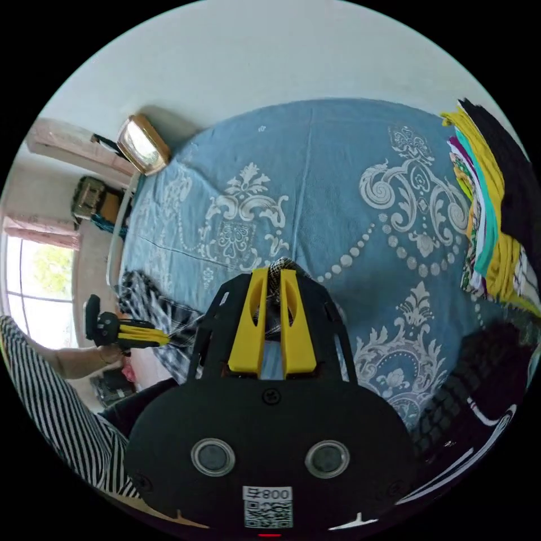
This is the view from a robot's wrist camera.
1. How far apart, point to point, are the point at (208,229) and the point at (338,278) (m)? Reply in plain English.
The real-world distance between the point at (208,229) and the point at (338,278) is approximately 0.331 meters.
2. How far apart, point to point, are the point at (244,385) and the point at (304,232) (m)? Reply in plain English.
The real-world distance between the point at (244,385) and the point at (304,232) is approximately 0.258 meters.
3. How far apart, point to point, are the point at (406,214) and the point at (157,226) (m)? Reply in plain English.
The real-world distance between the point at (406,214) and the point at (157,226) is approximately 0.789 meters.
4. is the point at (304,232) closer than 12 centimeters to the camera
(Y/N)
N
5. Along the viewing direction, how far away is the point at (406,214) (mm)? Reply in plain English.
The point at (406,214) appears at a camera distance of 188 millimeters.
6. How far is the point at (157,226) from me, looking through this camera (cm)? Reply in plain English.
The point at (157,226) appears at a camera distance of 55.0 centimeters.
